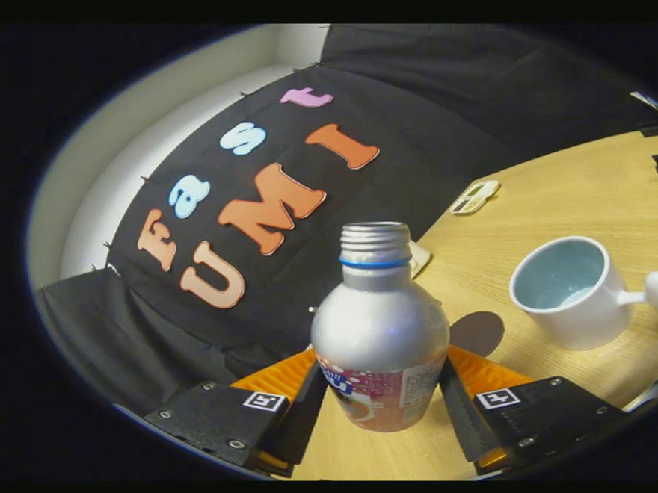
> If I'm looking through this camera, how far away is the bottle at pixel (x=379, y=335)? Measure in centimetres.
8.5
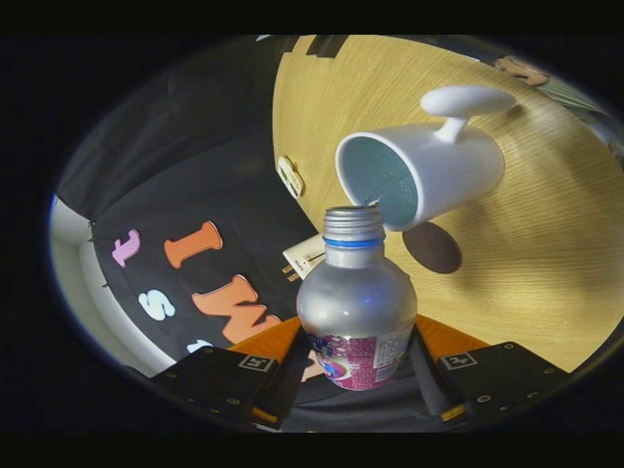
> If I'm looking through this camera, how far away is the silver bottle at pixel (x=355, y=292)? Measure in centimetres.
8.9
